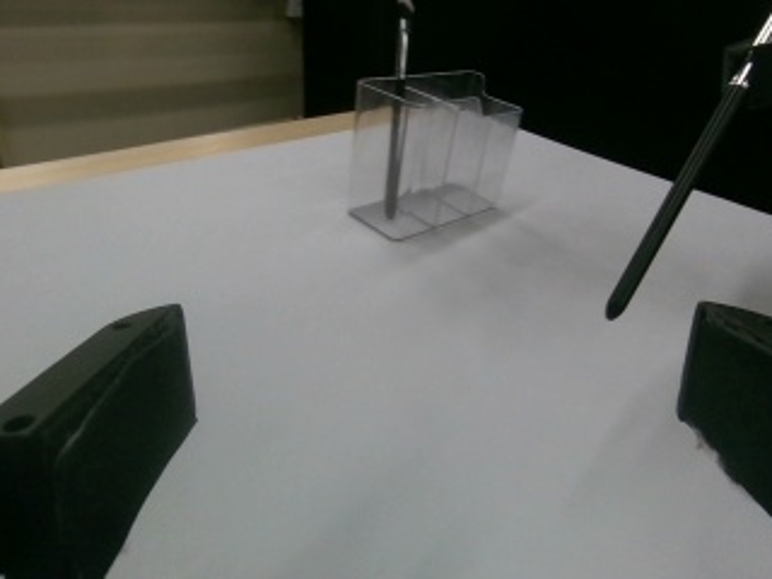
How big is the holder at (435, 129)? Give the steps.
Real span ≈ 11.8 cm
Opposite edges: (435, 73), (435, 225)
Span in the image = 225 − 73 = 152 px
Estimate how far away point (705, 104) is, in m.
0.827
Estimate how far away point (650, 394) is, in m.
0.281
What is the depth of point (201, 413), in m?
0.231
